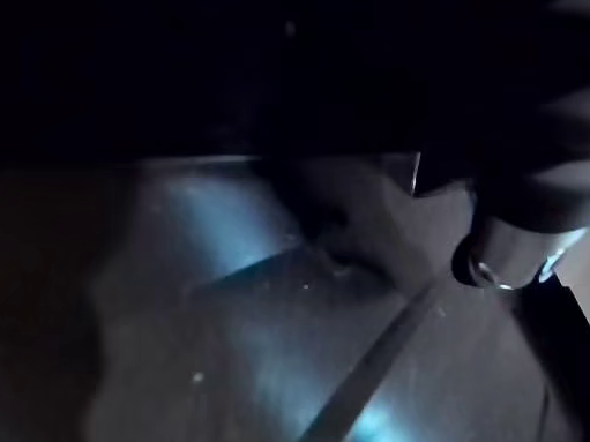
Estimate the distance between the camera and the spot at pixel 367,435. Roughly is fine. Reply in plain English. From the lens, the spot at pixel 367,435 is about 0.08 m away.
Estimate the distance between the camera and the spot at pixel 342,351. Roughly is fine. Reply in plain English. From the lens, the spot at pixel 342,351 is about 0.08 m away.
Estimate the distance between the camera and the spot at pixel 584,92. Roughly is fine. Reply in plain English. From the lens, the spot at pixel 584,92 is about 0.05 m away.
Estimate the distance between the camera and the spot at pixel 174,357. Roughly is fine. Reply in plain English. From the lens, the spot at pixel 174,357 is about 0.06 m away.
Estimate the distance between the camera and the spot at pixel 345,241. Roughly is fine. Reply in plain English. From the lens, the spot at pixel 345,241 is about 0.09 m away.
